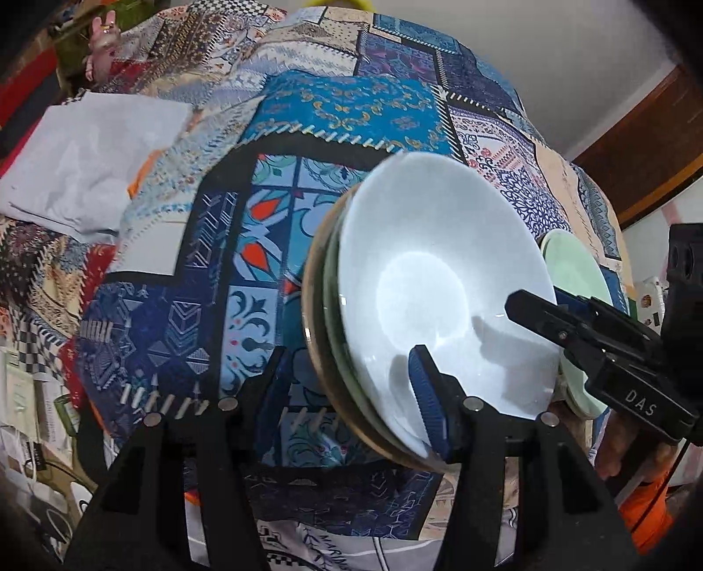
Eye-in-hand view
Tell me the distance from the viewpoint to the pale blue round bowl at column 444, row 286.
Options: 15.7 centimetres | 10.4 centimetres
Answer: 15.7 centimetres
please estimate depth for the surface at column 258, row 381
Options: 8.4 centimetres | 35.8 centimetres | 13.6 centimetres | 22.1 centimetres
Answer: 8.4 centimetres
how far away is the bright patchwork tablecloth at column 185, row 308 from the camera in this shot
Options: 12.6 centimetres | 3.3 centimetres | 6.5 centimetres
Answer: 12.6 centimetres
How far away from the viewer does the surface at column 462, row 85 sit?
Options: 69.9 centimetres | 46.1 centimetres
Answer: 46.1 centimetres
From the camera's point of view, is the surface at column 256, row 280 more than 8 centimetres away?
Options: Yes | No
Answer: Yes
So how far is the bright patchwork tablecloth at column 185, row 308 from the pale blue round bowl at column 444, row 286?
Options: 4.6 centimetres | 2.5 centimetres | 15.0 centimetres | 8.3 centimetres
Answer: 15.0 centimetres
